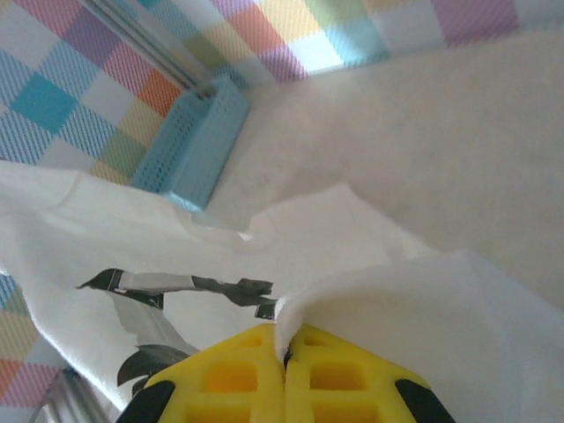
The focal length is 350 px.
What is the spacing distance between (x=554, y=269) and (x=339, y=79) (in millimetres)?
439

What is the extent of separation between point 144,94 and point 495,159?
74.3cm

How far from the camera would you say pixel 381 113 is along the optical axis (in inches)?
19.66

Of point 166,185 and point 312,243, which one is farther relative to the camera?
point 166,185

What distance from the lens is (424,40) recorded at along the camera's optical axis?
502mm

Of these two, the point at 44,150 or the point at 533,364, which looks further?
the point at 44,150

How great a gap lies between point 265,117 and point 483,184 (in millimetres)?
448

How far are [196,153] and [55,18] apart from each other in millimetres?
397

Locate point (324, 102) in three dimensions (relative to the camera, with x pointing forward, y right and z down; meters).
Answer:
(0.597, 0.081, -0.190)

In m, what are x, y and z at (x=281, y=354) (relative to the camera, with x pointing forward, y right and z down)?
(0.072, 0.001, 0.030)

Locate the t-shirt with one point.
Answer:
(397,308)

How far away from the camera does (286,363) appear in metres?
0.07

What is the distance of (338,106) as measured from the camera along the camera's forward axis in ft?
1.86

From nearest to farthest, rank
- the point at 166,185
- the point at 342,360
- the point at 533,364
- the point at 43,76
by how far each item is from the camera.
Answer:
the point at 342,360, the point at 533,364, the point at 43,76, the point at 166,185

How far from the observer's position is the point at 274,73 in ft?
2.36

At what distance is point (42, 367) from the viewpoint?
0.72m

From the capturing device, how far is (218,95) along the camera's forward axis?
2.259 feet

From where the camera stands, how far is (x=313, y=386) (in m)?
0.07
